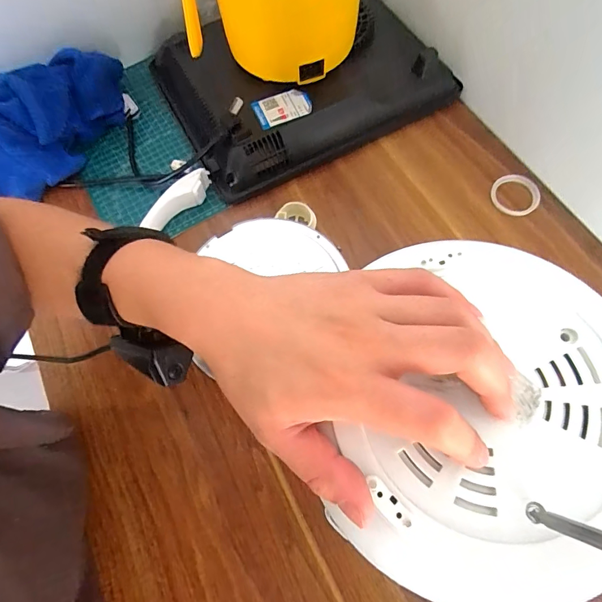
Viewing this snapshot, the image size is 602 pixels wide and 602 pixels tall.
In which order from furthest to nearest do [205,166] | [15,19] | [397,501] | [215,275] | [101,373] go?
[15,19] → [205,166] → [101,373] → [215,275] → [397,501]

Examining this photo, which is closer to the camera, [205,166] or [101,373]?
[101,373]

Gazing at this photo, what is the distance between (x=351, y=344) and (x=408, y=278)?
51mm

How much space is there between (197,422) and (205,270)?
21.5 cm

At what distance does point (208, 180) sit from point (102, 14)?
58.8cm

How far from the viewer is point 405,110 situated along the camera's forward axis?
510 mm

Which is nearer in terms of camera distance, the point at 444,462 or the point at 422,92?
the point at 444,462

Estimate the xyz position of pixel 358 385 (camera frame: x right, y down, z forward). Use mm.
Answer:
(26, 38, 181)

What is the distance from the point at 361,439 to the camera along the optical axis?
20.6 cm

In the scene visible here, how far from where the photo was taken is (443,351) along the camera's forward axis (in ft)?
0.59

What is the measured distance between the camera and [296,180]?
49.7 cm

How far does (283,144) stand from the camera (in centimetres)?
48.5

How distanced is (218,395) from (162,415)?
0.06 m

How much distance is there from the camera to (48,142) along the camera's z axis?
1.618 feet

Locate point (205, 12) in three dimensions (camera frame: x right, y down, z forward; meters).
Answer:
(-0.139, -0.420, 0.586)

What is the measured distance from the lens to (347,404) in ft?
0.59

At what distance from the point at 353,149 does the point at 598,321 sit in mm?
365

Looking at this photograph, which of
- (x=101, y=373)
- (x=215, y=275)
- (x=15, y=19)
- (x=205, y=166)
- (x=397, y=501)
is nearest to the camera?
(x=397, y=501)

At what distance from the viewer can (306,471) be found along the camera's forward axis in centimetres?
19.1

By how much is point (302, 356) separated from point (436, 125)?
1.438 feet

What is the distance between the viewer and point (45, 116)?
0.49 meters

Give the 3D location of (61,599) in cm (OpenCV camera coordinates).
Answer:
(-13.8, 17.2, 23.3)

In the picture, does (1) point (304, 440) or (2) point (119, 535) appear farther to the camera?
(2) point (119, 535)
